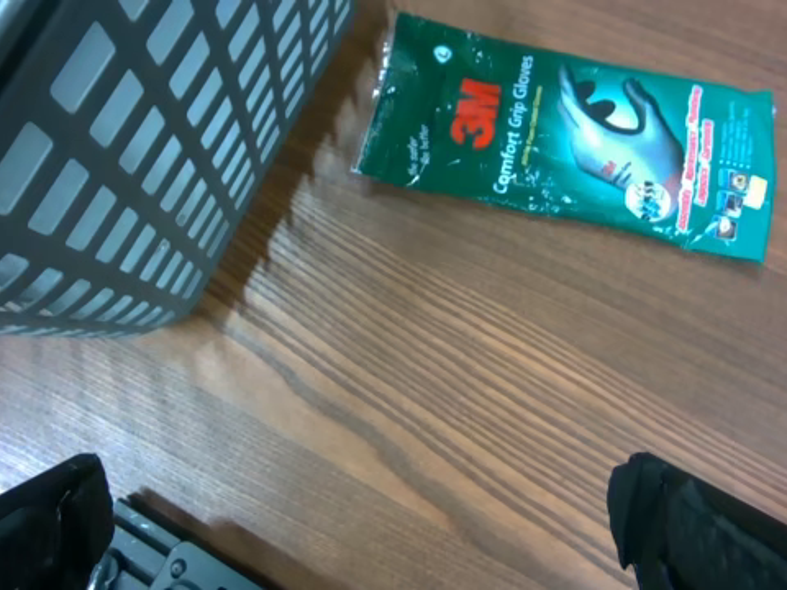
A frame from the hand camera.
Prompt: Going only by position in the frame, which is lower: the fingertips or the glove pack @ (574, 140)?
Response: the fingertips

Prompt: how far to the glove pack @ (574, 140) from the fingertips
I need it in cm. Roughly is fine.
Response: 35 centimeters

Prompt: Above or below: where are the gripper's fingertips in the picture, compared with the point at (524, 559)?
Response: above

